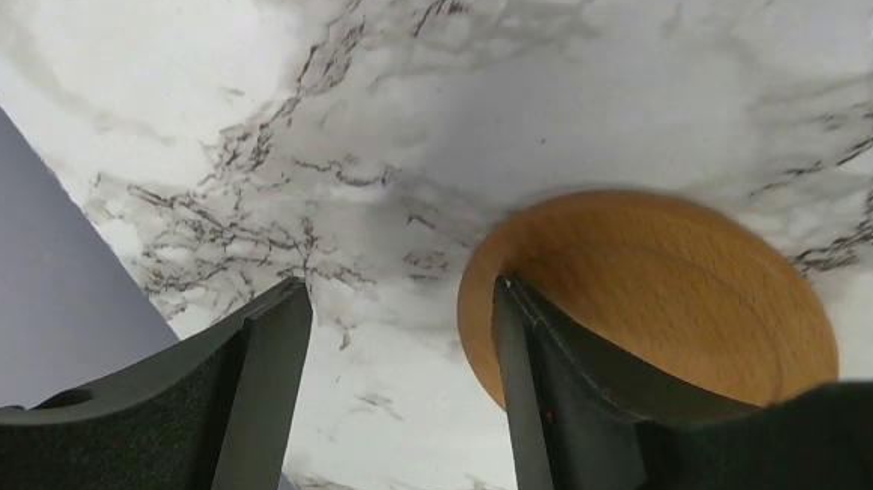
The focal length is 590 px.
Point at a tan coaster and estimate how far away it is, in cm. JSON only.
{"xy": [667, 299], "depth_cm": 13.7}
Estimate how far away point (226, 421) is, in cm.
8.6
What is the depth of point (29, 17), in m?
0.186
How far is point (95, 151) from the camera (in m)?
0.207
